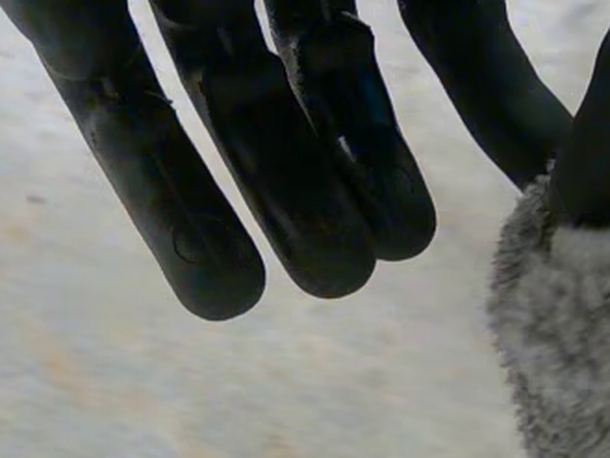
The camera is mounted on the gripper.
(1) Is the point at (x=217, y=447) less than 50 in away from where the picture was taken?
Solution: Yes
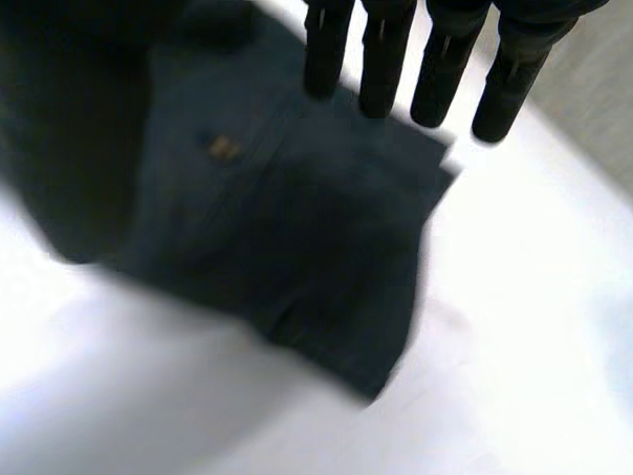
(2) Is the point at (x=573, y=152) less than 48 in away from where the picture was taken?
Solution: Yes
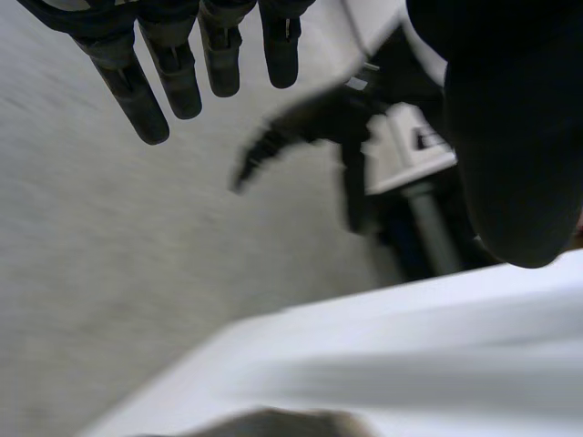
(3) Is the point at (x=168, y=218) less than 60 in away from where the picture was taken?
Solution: Yes
